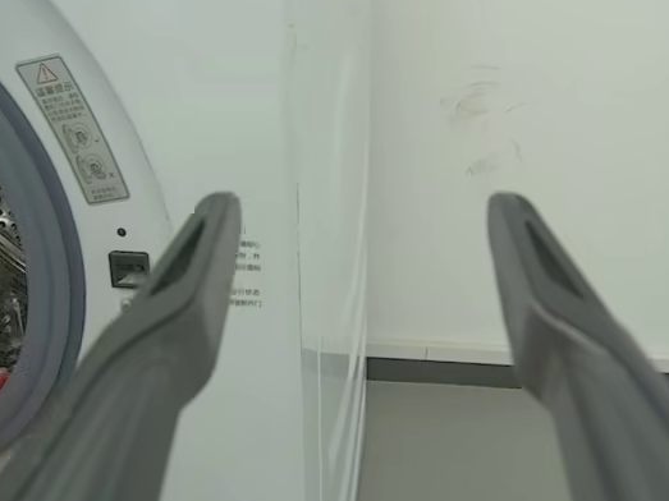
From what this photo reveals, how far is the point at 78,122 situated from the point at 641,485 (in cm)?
32.8

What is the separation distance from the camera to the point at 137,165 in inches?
13.28

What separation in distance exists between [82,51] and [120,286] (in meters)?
0.133

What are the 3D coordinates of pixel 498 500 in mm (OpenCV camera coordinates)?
(213, 324, 852)

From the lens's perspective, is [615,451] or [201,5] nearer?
[615,451]

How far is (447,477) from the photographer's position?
89.4cm

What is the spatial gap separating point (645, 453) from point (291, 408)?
312mm

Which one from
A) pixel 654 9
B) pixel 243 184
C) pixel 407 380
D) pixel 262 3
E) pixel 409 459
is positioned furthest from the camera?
pixel 407 380

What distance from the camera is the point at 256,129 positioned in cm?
30.1

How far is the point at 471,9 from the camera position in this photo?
84.6cm

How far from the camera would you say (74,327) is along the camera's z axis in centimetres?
38.9

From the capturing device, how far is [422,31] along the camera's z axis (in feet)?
2.851

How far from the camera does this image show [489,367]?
1.054 metres

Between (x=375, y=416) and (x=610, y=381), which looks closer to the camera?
(x=610, y=381)

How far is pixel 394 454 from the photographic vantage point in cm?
94.2

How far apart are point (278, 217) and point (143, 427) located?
244mm

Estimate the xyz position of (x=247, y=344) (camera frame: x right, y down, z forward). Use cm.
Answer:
(-4.7, 5.0, 35.2)

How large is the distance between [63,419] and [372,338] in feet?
3.355

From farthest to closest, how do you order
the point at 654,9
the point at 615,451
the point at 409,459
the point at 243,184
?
the point at 409,459
the point at 654,9
the point at 243,184
the point at 615,451

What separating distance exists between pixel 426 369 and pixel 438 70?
500 millimetres

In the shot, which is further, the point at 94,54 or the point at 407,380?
the point at 407,380

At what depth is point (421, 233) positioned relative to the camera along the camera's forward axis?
99.4 cm

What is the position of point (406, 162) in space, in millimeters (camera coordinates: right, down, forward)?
(109, -134, 952)
